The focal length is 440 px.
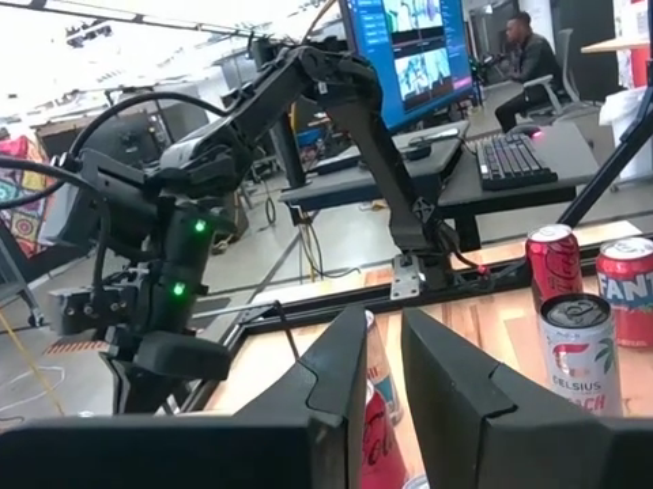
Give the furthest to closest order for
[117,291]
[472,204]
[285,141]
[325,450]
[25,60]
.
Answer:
[25,60] > [285,141] > [472,204] > [117,291] > [325,450]

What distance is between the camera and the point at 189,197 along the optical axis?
39.7 cm

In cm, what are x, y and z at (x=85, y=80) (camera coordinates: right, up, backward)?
(-264.2, 179.7, -491.2)

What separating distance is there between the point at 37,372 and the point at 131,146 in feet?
6.651

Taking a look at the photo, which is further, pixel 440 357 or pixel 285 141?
pixel 285 141

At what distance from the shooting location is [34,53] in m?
4.761

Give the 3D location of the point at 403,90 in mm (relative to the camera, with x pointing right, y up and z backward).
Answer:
(189, 379, -1075)

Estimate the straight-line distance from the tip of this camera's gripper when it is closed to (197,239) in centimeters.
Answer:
31.3

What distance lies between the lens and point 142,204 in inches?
14.59

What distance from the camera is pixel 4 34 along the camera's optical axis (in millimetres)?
4644

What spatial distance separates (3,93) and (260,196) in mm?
2919

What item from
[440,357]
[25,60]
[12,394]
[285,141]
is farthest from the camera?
[25,60]

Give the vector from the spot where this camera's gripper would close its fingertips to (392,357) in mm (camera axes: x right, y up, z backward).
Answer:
(81, -143, -521)

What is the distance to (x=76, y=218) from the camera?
33.7cm

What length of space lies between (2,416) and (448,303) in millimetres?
2956

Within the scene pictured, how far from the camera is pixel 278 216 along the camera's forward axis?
4930 mm

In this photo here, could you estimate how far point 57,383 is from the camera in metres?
2.808

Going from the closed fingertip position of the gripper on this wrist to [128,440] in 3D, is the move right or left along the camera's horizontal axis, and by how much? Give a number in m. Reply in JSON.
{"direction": "left", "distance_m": 0.030}

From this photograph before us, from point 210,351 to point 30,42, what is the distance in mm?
5760

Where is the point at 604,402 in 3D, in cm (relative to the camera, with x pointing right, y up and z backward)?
(23.0, -13.1, -35.1)

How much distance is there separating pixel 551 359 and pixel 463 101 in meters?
1.221

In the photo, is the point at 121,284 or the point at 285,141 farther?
the point at 285,141

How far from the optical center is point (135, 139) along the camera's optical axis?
4010 millimetres

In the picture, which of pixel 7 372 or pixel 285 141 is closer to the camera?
pixel 285 141

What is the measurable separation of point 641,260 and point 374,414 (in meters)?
0.335

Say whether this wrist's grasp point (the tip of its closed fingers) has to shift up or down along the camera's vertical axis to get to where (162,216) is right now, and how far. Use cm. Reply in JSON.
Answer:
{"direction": "up", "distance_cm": 4.4}

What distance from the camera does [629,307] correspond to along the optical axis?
18.71 inches
